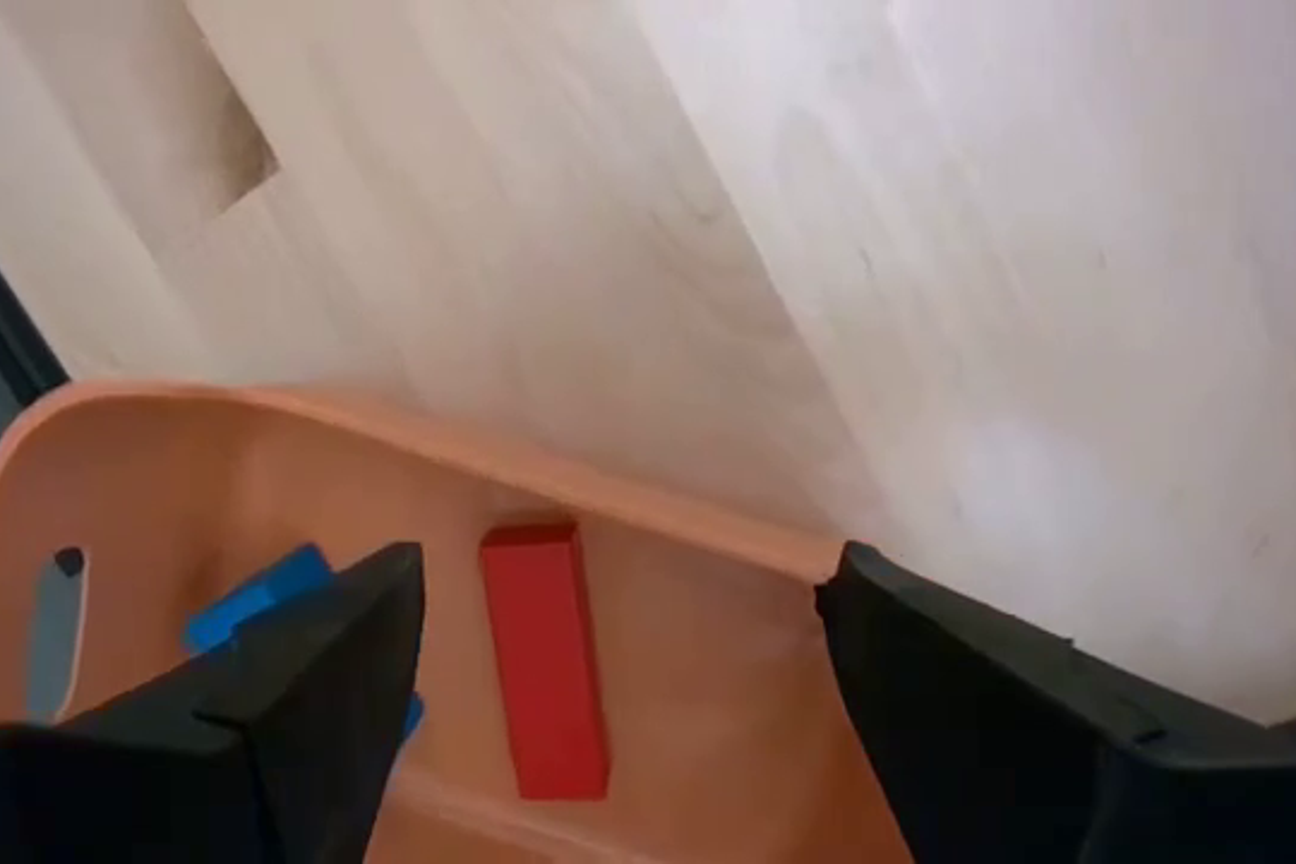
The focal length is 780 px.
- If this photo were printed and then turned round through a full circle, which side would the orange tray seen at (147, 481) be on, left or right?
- Left.
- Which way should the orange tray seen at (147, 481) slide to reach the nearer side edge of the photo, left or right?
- Left.
